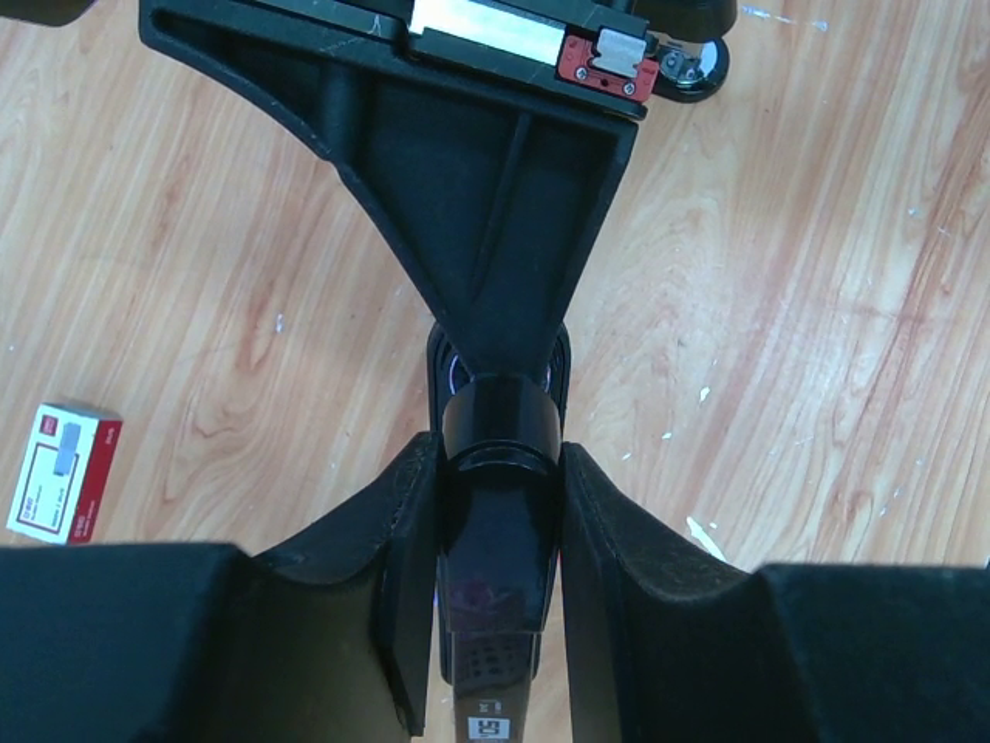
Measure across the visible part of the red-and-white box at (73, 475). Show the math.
True size ≈ 4.2 cm
Endpoints: (23, 462), (103, 484)
Size in pixels = √((103 − 23)² + (484 − 462)²) = 83 px
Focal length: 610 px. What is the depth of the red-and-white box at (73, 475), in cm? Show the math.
Depth = focal length × true size / size in pixels = 610 × 4.2 / 83 = 30.9 cm
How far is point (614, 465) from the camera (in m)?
0.29
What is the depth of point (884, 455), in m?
0.27
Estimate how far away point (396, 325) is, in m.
0.31
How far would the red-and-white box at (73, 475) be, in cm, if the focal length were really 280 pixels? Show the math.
Depth = focal length × true size / size in pixels = 280 × 4.2 / 83 = 14.2 cm
